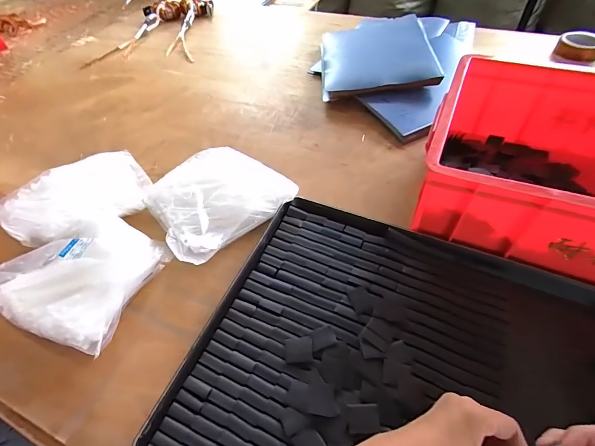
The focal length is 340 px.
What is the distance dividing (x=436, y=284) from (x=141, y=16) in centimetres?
121.7

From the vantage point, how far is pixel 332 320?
0.422 m

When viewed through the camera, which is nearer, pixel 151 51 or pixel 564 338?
pixel 564 338

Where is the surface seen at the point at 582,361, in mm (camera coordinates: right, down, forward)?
(307, 149, 388)

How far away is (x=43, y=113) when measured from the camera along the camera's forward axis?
77.6 cm

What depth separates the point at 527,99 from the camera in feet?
1.801

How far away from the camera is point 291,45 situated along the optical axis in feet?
3.075

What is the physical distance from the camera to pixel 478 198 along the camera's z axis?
1.339 ft

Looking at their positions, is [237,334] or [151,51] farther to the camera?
[151,51]

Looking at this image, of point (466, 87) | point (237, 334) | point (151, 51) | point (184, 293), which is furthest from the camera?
point (151, 51)

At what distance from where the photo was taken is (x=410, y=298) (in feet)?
1.421

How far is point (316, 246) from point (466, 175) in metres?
0.209

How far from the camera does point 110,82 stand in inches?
33.39

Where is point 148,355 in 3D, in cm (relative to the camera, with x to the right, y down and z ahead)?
(-18.2, 16.2, 41.0)

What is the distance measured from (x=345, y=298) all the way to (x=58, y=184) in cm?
51.2

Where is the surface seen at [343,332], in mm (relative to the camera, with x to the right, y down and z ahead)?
(53, 129, 409)

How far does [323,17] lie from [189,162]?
0.755 m

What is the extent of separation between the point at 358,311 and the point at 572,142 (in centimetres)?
43.6

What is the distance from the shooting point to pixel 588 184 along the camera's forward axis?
0.568 meters

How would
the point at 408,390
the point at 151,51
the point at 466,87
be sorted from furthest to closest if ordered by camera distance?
the point at 151,51, the point at 466,87, the point at 408,390

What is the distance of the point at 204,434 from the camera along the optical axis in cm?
35.3

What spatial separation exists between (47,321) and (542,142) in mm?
763

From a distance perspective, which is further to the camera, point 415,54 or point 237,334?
point 415,54
